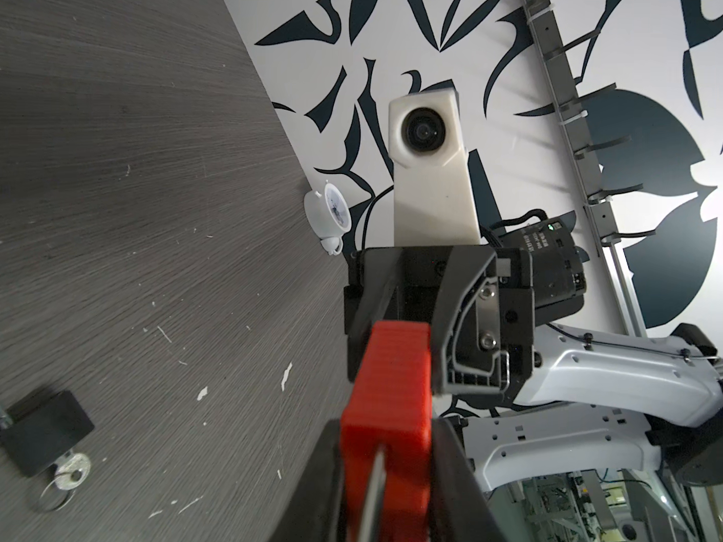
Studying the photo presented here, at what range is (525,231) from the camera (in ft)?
0.771

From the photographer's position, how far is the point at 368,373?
9.3 centimetres

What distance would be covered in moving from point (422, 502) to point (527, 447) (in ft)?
1.213

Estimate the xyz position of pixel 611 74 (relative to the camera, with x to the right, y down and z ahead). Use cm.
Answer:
(39.7, -29.2, 49.8)

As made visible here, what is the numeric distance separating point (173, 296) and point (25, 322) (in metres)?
0.097

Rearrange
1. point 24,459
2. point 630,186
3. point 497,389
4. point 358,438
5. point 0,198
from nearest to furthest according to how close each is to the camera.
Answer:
point 358,438
point 497,389
point 24,459
point 0,198
point 630,186

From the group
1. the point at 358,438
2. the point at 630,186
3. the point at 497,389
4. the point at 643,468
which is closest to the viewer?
the point at 358,438

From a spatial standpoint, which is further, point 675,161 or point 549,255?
point 675,161

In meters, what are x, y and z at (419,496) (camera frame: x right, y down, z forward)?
(0.013, 0.045, 0.076)

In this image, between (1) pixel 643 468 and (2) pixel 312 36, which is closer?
(1) pixel 643 468

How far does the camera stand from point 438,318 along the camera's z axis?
4.57 inches

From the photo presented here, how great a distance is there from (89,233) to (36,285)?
0.049m

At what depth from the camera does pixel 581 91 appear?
516 millimetres

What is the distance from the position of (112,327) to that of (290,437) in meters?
0.206

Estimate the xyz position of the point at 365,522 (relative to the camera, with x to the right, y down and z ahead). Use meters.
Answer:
(0.001, 0.041, 0.064)

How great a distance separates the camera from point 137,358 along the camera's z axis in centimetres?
27.0

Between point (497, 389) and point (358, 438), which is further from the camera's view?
point (497, 389)

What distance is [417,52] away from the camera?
0.557 m

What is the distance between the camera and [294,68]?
616 millimetres

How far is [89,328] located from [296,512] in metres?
0.251

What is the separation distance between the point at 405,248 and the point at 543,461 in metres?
0.327

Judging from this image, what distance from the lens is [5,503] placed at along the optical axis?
0.196 meters

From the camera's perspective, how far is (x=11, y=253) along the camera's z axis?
0.727 ft
